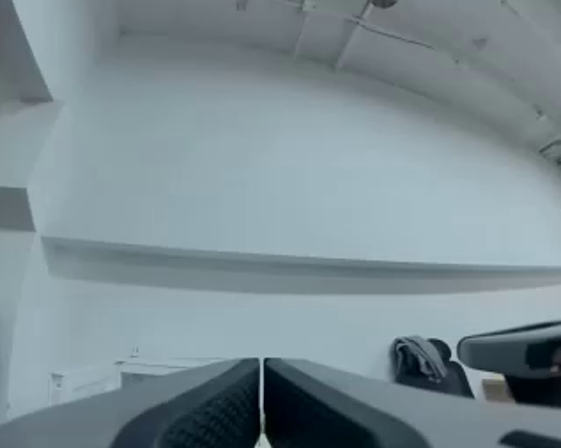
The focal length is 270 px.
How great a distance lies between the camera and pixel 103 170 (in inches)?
43.60

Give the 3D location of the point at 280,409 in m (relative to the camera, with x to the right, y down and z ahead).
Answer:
(0.001, 0.072, 0.091)

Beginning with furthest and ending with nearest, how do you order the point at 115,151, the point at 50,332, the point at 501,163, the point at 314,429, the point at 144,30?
the point at 501,163 > the point at 144,30 > the point at 115,151 > the point at 50,332 > the point at 314,429

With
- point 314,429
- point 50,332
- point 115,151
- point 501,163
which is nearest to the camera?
point 314,429

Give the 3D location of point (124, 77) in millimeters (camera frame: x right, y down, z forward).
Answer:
(-961, -932, 1382)

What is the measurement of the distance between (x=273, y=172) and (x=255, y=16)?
120.8 centimetres

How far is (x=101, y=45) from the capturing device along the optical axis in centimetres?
134.5

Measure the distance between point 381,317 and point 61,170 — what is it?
5.947ft

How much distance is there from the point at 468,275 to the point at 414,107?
139.4cm

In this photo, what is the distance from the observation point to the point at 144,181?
3.758 feet

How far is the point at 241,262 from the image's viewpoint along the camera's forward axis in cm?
128.7

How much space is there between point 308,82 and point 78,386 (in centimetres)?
202.3

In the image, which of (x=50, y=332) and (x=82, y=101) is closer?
(x=50, y=332)

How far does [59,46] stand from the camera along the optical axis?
3.025ft

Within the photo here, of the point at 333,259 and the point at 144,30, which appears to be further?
the point at 144,30

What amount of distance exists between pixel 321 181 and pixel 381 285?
67.2 cm

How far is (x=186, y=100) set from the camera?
1.419 meters

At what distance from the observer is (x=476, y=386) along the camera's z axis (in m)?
1.316

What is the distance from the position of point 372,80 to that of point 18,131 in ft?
7.932

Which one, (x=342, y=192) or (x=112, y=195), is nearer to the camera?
(x=112, y=195)

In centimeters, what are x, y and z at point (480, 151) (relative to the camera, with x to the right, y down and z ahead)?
(181.4, -64.6, 209.8)

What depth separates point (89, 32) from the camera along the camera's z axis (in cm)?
115.1

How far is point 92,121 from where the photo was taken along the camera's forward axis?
3.928ft
